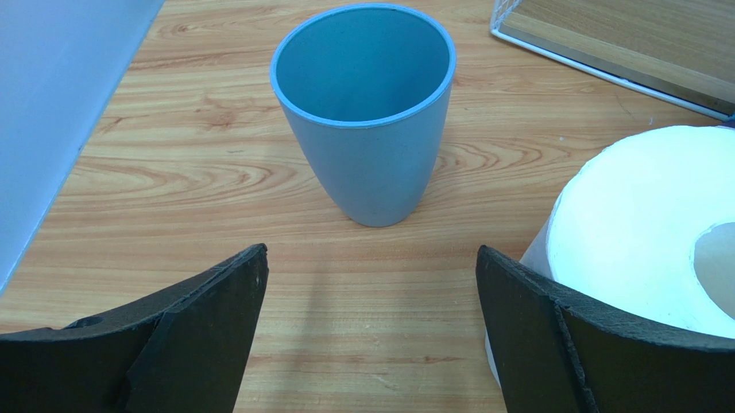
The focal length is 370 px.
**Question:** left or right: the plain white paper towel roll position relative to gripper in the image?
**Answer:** right

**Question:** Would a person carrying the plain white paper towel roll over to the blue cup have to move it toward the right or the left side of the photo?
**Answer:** left

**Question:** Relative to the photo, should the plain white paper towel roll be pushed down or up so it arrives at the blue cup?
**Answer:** up

